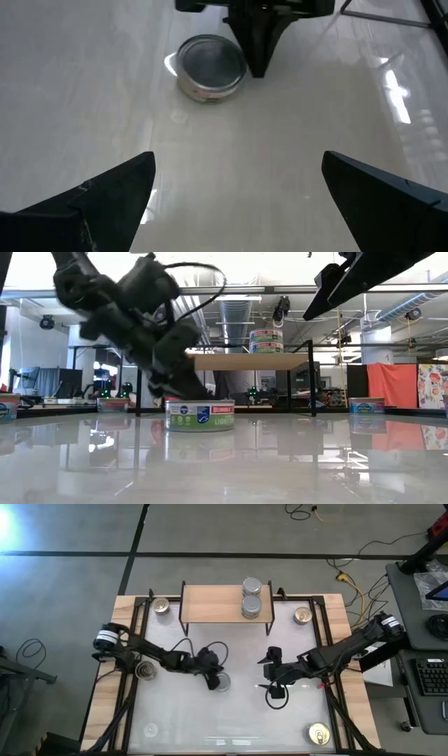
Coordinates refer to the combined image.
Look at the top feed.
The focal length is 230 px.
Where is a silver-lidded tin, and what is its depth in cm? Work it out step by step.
Location: (238, 73)
Edge pixels: (177, 75), (244, 59)
Span in pixels = √((244 − 177)² + (75 − 59)²) = 69 px
Actual span ≈ 8.6 cm
Depth = focal length × actual span / span in pixels = 230 × 8.6 / 69 = 28.7 cm
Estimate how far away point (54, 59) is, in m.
0.273
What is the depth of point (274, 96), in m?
0.309
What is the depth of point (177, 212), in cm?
23.3
